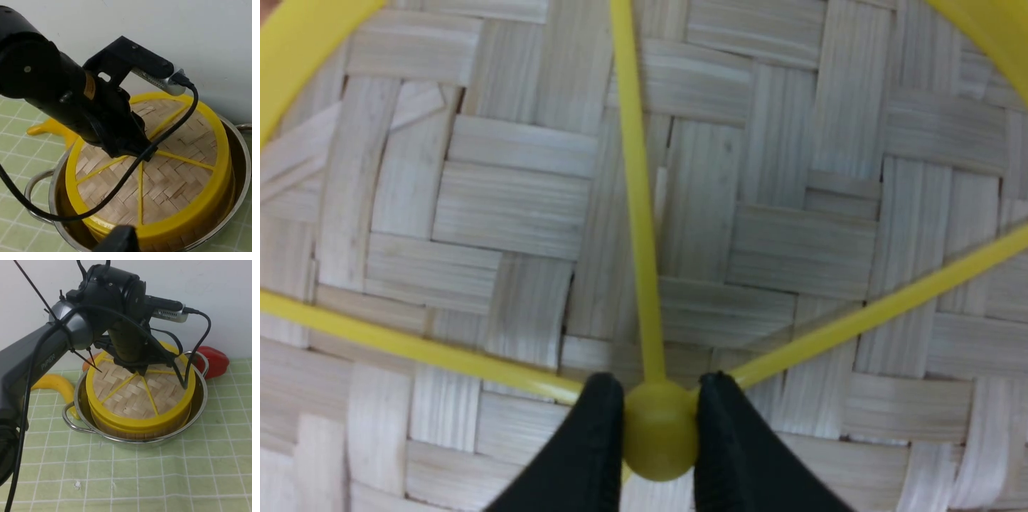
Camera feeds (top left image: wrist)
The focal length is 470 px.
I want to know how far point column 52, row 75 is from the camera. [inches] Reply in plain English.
Along the camera's viewing axis, point column 52, row 75 is 17.2 in out.
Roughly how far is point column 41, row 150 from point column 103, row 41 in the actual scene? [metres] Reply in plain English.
The vector from point column 41, row 150 to point column 103, row 41 has a length of 0.230 m.
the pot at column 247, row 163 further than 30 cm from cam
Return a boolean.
true
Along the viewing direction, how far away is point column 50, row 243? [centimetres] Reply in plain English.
In this image, the depth of point column 50, row 243 is roughly 70.2 cm.
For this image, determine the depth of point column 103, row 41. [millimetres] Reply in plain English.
Point column 103, row 41 sits 748 mm from the camera.
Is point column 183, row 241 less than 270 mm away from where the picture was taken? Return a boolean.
false
